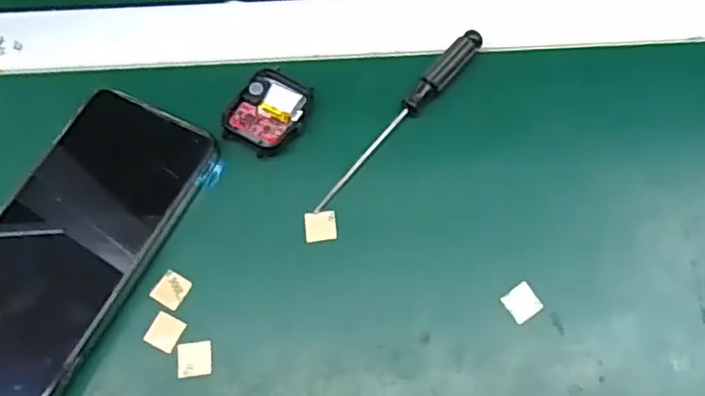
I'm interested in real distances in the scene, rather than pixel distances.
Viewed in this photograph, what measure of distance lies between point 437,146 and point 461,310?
88 mm

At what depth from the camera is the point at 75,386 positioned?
305 mm

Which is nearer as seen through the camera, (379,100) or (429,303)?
(429,303)

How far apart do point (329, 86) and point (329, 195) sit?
6.4 cm

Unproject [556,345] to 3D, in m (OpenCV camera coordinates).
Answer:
(0.097, 0.070, 0.293)

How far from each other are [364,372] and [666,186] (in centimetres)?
18.5

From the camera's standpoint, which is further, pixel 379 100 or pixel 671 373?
pixel 379 100

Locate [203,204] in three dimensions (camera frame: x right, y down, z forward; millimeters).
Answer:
(-76, 3, 329)

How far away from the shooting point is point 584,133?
0.339 m

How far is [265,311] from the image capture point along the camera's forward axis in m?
0.309

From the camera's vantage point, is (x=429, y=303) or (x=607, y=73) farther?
(x=607, y=73)

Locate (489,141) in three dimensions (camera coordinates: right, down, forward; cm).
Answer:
(7.5, -3.1, 33.5)

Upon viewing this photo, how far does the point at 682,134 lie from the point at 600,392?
0.495 feet

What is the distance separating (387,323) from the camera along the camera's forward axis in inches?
11.91

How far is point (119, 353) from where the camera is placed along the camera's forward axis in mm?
311

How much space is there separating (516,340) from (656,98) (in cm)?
16.4

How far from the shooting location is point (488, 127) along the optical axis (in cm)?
33.7

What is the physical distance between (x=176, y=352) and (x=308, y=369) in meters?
0.064

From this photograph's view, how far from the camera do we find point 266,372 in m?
0.299

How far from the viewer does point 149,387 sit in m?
0.305

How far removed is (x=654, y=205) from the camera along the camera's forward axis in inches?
12.45
